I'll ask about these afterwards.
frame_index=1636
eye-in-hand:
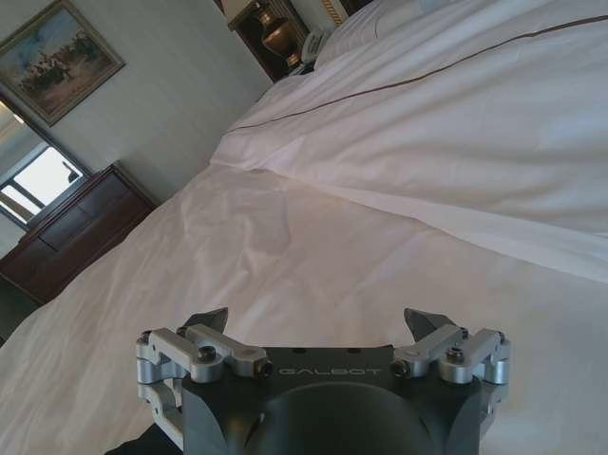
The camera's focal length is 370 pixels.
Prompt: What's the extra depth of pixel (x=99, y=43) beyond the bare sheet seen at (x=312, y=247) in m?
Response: About 2.5m.

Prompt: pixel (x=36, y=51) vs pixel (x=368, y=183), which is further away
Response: Pixel (x=36, y=51).

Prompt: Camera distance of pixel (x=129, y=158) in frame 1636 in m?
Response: About 3.2m.

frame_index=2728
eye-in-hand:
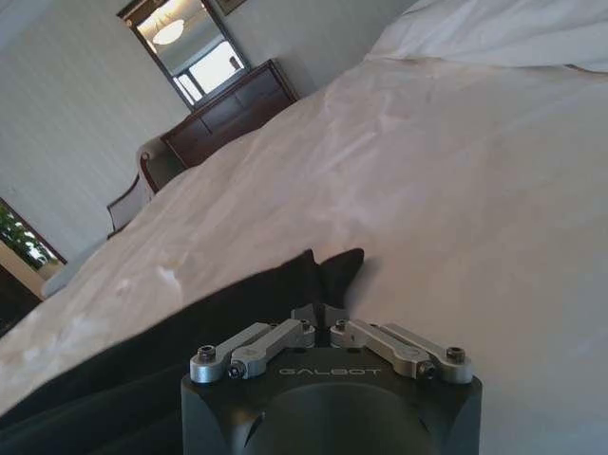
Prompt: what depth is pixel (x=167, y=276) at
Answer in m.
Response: About 0.5m.

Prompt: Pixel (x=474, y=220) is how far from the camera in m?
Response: About 0.3m.

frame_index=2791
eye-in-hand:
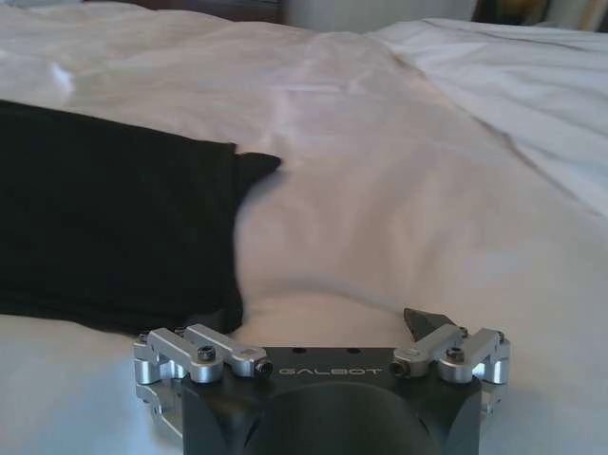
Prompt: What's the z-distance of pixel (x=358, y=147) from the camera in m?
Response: About 0.4m.

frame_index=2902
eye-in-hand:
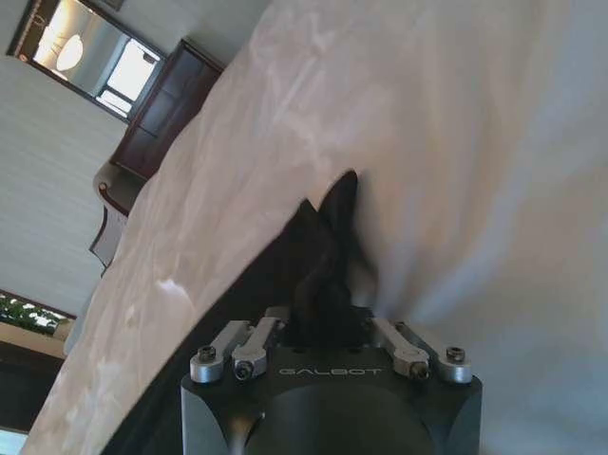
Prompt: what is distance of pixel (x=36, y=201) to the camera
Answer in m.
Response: About 3.5m.

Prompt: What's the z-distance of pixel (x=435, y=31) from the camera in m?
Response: About 0.3m.

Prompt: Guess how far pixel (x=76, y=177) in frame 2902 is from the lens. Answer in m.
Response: About 3.5m.

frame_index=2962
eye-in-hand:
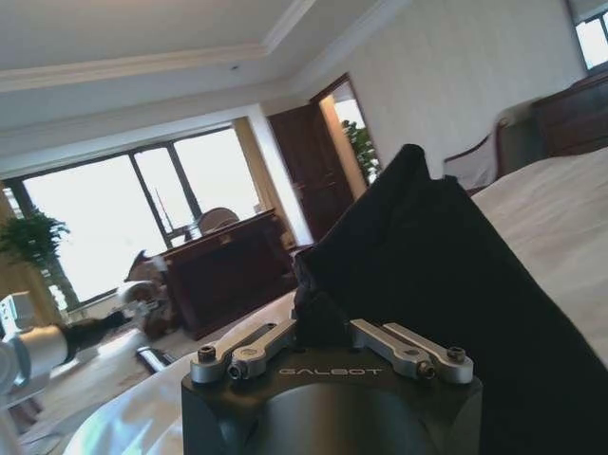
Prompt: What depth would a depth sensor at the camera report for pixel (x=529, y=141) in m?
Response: About 2.8m.

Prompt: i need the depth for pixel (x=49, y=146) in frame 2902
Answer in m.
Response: About 3.3m.

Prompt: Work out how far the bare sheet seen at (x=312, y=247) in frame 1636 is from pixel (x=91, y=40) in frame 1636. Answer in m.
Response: About 3.3m.

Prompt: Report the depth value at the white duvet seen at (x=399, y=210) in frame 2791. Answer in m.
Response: About 0.3m.

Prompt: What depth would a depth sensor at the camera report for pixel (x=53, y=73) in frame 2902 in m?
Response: About 3.0m.

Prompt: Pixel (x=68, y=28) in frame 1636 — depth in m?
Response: About 2.9m.

